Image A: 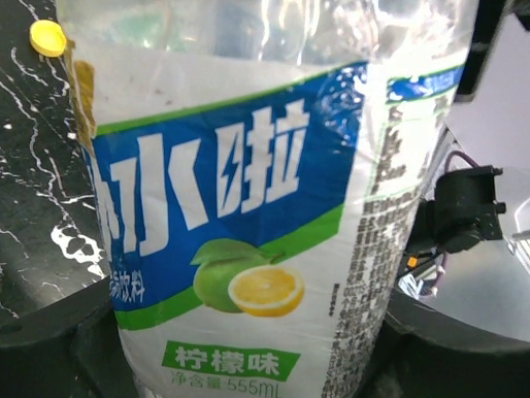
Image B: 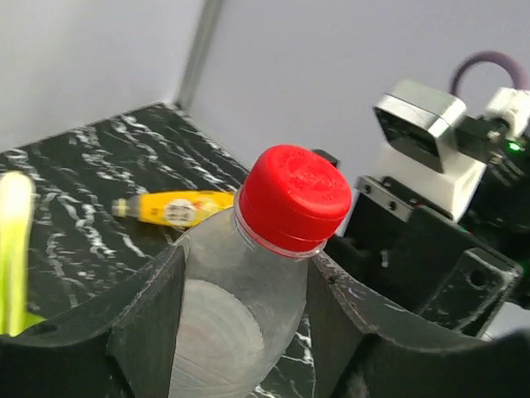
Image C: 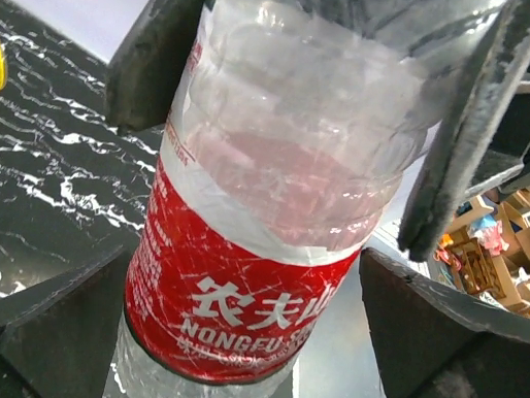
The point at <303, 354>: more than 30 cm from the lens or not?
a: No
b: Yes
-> b
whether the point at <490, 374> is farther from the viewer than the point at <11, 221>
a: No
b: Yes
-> a
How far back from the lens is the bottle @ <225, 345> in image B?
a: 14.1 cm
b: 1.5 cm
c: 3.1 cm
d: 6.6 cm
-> a
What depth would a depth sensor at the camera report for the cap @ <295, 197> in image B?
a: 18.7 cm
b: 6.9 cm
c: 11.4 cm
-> c
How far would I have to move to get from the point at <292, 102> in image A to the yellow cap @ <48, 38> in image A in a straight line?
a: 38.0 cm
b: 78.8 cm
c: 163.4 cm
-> a
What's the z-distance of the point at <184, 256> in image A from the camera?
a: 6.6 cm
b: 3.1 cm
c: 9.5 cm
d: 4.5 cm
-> a
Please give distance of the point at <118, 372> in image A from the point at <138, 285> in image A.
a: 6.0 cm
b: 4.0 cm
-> b
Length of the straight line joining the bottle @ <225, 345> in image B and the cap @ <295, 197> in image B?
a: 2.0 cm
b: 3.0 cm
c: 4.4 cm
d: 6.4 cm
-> d
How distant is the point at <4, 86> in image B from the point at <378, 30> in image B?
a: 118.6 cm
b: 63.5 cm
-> b
